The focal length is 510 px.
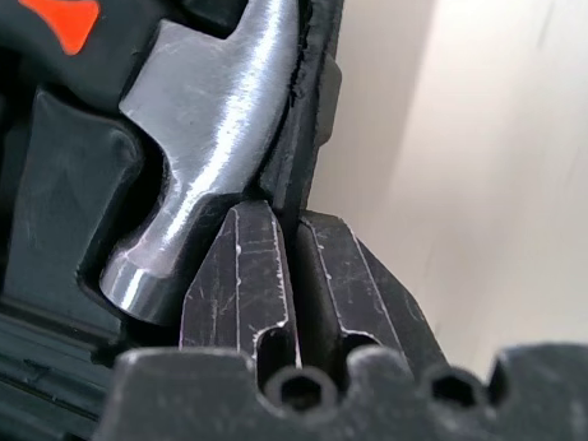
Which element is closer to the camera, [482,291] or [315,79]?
[315,79]

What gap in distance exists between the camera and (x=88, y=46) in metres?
0.102

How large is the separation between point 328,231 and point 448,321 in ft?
0.157

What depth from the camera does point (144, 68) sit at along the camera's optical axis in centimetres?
9.7

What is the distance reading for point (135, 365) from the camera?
0.160 feet

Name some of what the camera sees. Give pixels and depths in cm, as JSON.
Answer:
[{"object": "hammer", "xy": [214, 119], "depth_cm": 9.6}]

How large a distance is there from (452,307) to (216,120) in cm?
6.9

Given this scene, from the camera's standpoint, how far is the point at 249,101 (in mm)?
96

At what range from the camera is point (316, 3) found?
0.323ft

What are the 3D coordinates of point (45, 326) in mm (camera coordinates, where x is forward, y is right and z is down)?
(102, -52, 22)

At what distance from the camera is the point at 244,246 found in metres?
0.081

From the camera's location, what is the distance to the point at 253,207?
0.319 feet

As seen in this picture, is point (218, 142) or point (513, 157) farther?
point (513, 157)

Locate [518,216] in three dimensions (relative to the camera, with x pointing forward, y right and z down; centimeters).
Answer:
(12.1, 5.2, -0.1)

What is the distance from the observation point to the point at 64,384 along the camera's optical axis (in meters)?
0.103

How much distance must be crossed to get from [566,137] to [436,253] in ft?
0.130

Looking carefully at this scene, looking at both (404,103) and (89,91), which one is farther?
(404,103)

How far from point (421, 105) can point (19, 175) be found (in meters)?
0.101
